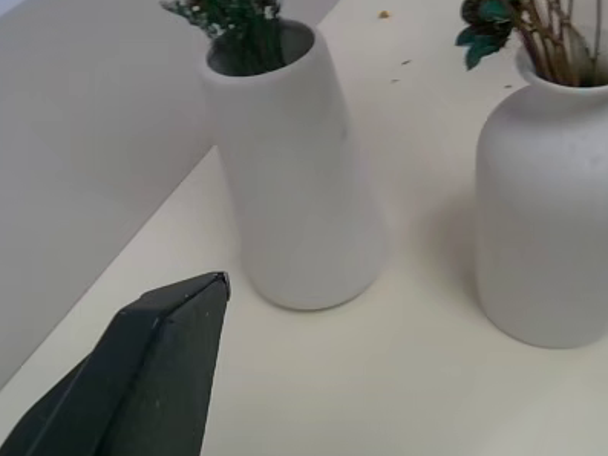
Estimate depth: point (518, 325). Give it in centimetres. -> 28.2 cm
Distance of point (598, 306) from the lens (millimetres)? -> 262 mm
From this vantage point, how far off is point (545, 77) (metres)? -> 0.229 m
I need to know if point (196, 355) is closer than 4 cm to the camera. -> no
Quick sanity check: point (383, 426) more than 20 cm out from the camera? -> yes
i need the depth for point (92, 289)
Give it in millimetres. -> 388 mm
